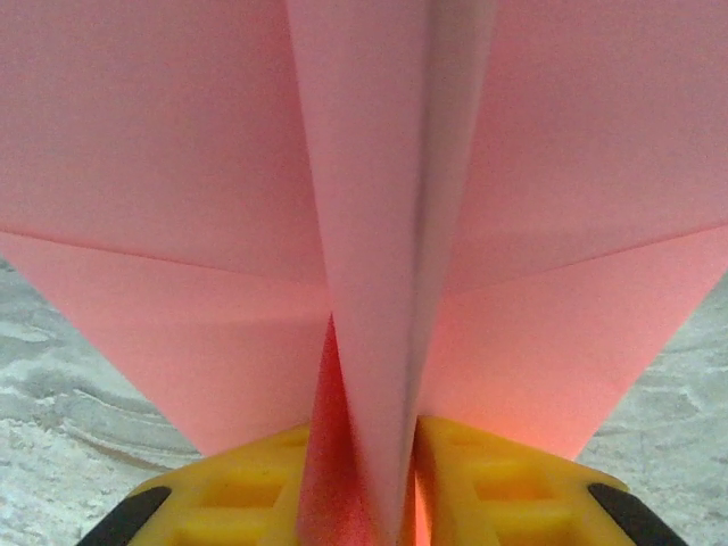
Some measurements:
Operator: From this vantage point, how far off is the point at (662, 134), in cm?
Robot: 7.4 centimetres.
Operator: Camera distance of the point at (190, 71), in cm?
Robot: 7.1 centimetres.
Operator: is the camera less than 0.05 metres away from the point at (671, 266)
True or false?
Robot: False.
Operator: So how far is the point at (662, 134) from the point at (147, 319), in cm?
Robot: 9.7 centimetres.
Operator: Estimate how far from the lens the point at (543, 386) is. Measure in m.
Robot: 0.088 metres.
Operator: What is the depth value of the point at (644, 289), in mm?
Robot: 82 millimetres.
